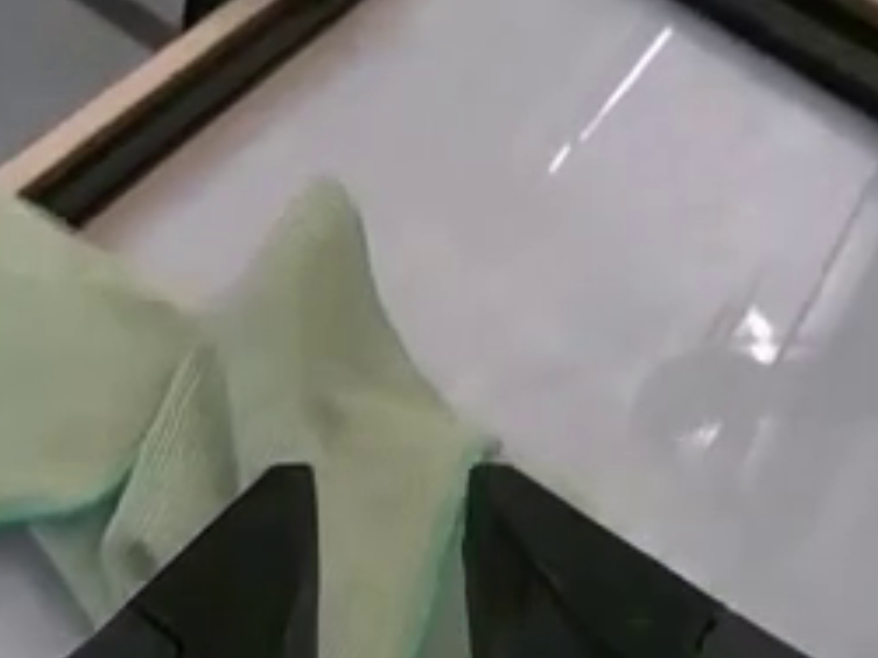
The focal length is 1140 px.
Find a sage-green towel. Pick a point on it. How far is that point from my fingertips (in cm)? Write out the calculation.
Where the fingertips would meet: pixel (403, 523), depth ≈ 11.0 cm
Sage-green towel: pixel (68, 407), depth ≈ 36.6 cm
Forward = object depth − fingertip depth = 36.6 − 11.0 = 25.6 cm
Right of the fingertips ≈ -8.4 cm
Down from the fingertips ≈ 0.7 cm
Total distance = √(forward² + right² + down²) = √(25.6² + (-8.4)² + 0.7²) = 27.0 cm
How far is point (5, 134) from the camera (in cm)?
161.9
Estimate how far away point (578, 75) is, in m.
0.565
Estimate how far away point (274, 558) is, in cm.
8.3
